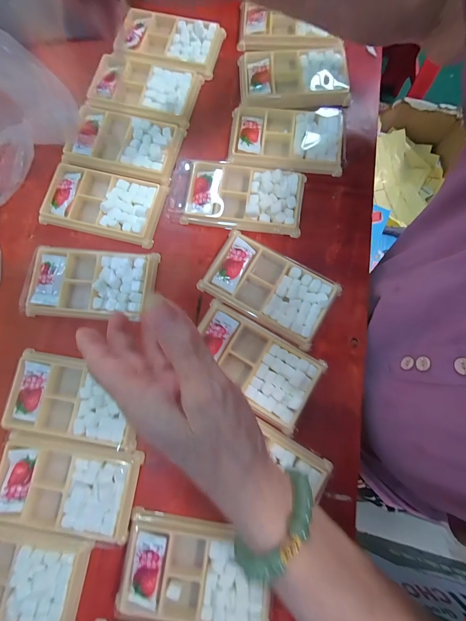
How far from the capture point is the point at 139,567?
225 mm

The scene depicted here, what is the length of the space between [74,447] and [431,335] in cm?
34.6

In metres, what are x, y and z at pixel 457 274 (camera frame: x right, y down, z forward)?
(0.179, -0.028, 0.199)

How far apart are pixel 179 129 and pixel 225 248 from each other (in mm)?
166

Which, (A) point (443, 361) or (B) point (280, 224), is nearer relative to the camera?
(A) point (443, 361)

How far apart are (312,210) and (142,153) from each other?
21.3 centimetres

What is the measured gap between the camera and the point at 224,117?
1.078 ft

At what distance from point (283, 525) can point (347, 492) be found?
162mm

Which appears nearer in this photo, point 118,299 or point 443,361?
point 443,361

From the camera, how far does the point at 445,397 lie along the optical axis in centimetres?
20.2

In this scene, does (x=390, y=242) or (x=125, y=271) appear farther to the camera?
(x=390, y=242)

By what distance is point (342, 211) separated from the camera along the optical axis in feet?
0.97

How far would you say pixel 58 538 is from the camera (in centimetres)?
23.0

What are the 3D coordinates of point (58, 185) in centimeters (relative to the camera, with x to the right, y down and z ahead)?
(-20.6, -14.7, 29.6)

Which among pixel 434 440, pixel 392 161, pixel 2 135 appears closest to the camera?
pixel 434 440

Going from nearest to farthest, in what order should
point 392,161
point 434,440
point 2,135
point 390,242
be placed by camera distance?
point 434,440, point 2,135, point 390,242, point 392,161

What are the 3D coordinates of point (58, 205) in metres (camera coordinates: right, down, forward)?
(-0.204, -0.122, 0.292)

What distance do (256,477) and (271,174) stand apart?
28.9 cm

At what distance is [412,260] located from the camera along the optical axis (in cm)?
25.0

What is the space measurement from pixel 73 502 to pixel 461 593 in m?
0.66

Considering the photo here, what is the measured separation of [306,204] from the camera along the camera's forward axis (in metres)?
0.30

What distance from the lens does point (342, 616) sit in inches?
4.98

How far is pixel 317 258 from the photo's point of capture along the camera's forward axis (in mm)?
282
